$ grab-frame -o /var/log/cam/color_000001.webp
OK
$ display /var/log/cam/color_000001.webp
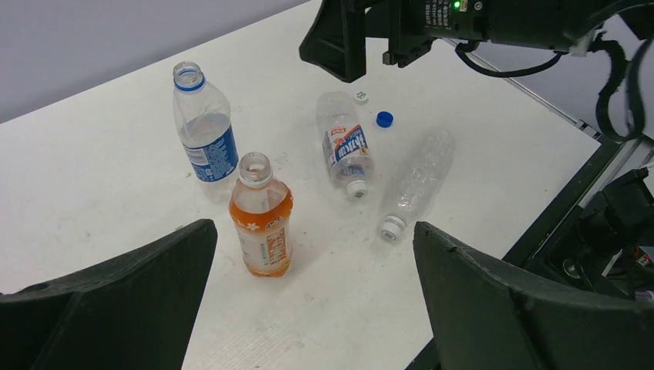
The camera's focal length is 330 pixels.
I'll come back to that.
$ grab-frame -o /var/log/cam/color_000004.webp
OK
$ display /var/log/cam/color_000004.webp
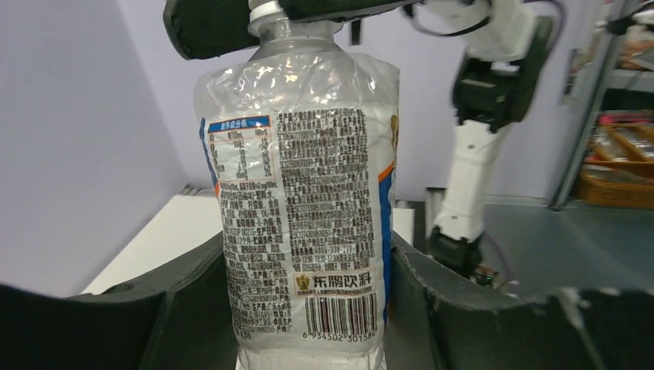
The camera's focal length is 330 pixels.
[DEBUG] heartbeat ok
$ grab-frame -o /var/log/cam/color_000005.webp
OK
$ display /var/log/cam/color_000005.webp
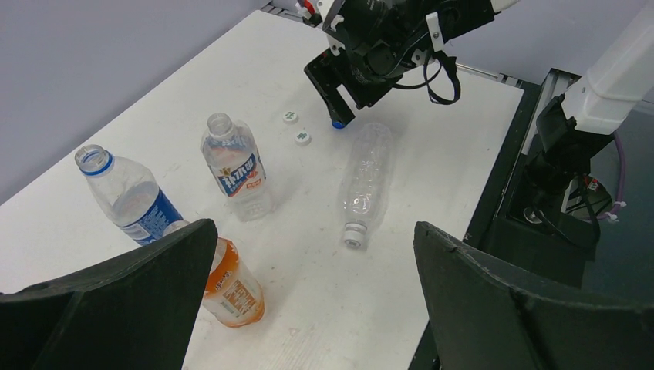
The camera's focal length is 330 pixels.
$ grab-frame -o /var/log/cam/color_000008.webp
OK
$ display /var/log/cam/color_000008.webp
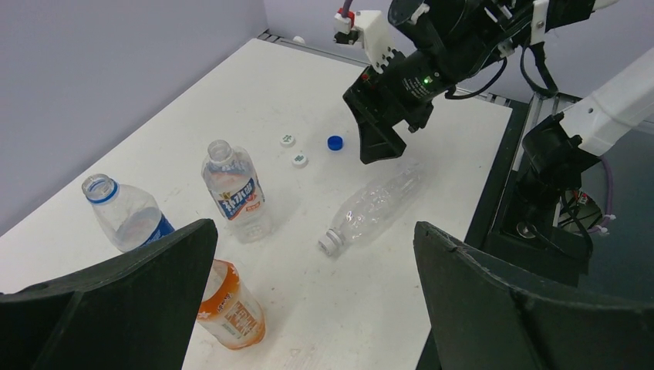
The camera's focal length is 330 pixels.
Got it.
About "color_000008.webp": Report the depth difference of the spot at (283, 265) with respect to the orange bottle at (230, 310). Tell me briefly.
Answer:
My estimate is 7.0in.
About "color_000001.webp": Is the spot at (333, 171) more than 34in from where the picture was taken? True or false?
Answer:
false
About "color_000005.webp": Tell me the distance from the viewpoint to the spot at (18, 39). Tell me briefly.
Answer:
Its depth is about 19.8in.
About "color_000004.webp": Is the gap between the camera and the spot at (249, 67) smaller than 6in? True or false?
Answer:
true
